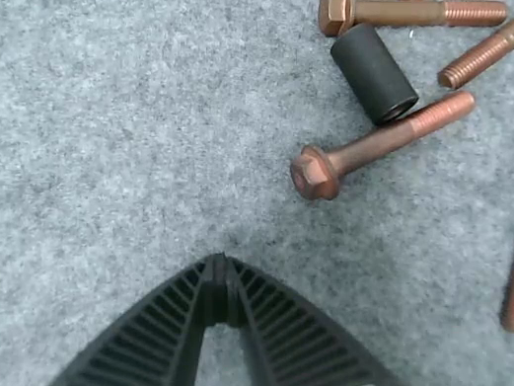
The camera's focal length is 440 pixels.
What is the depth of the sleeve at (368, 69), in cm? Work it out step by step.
Real size ≈ 3.6 cm
Endpoints: (345, 33), (399, 116)
Size in the image = √((399 - 345)² + (116 - 33)²) = 99 px
Depth = focal length · real size / size in the image = 440 · 3.6 / 99 = 16.0 cm
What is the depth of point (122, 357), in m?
0.09
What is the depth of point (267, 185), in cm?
16.2
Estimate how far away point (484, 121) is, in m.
0.17
